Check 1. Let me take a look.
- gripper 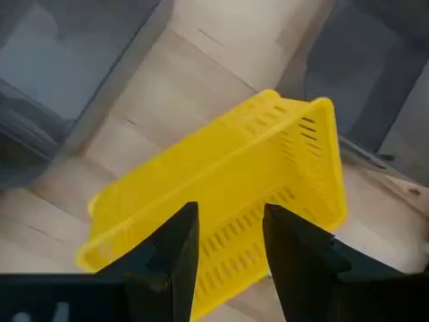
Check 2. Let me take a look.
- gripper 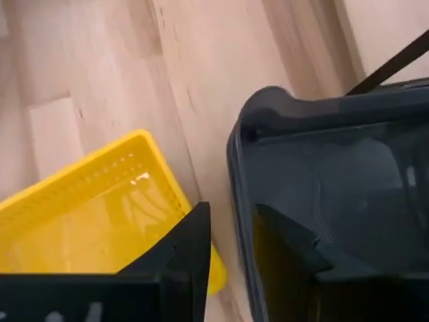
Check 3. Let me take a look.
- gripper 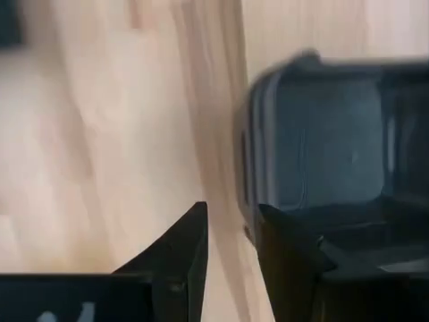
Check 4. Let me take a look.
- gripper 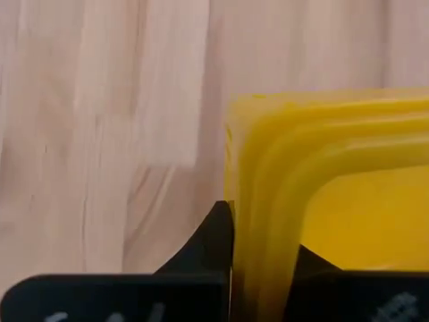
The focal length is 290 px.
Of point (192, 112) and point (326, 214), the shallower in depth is point (326, 214).
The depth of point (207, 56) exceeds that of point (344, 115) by 140 mm.
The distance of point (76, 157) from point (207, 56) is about 116 mm.
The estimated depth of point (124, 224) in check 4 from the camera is 194 mm.
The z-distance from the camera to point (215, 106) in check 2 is 272 mm.
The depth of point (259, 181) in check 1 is 265 mm.
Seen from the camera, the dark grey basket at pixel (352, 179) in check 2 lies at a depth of 263 mm.
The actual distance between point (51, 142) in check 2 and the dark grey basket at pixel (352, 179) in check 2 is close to 274 mm.
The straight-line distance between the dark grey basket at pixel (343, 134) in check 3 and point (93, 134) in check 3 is 259 mm.
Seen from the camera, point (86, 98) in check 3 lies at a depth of 291 mm.
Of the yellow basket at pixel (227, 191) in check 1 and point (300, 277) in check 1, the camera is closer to point (300, 277) in check 1.
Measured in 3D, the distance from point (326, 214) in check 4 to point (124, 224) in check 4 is 129 mm.
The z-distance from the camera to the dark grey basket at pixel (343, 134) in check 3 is 301 mm.
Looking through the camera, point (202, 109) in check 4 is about 202 mm away.
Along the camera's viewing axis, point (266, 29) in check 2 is 291 mm out.
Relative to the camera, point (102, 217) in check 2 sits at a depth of 244 mm.
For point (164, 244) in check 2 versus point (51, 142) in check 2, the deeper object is point (51, 142) in check 2.
